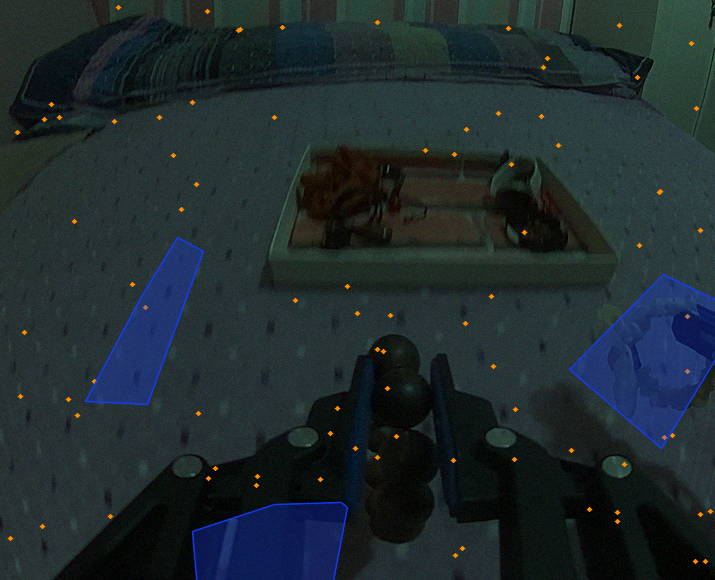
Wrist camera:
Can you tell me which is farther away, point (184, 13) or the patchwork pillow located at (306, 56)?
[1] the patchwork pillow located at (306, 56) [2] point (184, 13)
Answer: 2
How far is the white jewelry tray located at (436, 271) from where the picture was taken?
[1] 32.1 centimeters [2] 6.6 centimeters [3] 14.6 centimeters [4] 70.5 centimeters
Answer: 1
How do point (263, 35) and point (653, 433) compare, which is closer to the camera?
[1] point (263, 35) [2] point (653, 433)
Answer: 2
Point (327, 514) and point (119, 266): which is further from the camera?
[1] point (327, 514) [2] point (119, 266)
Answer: 2
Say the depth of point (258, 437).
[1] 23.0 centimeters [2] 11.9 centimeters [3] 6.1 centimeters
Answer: 1
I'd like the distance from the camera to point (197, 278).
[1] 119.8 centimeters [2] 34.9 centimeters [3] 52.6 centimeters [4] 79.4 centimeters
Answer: 2
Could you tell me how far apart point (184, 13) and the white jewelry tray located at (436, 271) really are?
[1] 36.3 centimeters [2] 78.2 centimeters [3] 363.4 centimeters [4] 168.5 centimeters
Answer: 4
